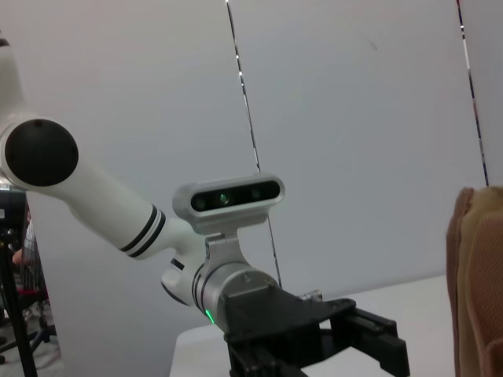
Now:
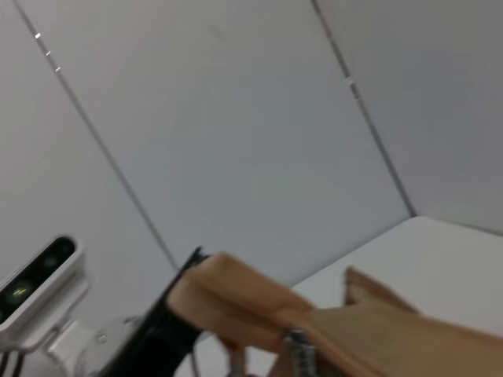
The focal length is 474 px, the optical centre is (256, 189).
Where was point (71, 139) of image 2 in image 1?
[227, 102]
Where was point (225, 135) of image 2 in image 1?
[352, 137]
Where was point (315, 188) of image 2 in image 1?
[419, 209]
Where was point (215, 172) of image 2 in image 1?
[334, 167]
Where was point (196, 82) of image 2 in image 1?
[342, 86]
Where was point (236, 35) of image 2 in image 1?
[389, 56]
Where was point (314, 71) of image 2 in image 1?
[448, 105]
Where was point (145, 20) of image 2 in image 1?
[317, 23]
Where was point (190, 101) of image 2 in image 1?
[332, 100]
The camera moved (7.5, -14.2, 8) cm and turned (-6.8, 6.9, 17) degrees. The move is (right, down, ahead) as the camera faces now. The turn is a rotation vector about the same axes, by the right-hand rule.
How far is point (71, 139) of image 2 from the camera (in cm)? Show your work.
Match in image 1: (227, 102)
Lens distortion: small
Without the rotation = (227, 102) rotated by (6.8, -6.9, -17) degrees = (134, 63)
Shift in y = 63 − 139 = -76 px
Pixels from centre = 63 − 189 = -126 px
Depth = (focal length × move down − pixels from centre × move ahead) ÷ shift = (474 × (-14.2) − (-126) × 8) ÷ (-76) = (-6730.8 − (-1008)) ÷ (-76) = -5722.8 ÷ (-76) = 75.3 cm
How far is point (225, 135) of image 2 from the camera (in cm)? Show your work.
Match in image 1: (352, 137)
Lens distortion: small
Without the rotation = (352, 137) rotated by (6.8, -6.9, -17) degrees = (268, 63)
Shift in y = 63 − 135 = -72 px
Pixels from centre = 63 − 189 = -126 px
Depth = (focal length × move down − pixels from centre × move ahead) ÷ shift = (474 × (-14.2) − (-126) × 8) ÷ (-72) = (-6730.8 − (-1008)) ÷ (-72) = -5722.8 ÷ (-72) = 79.5 cm
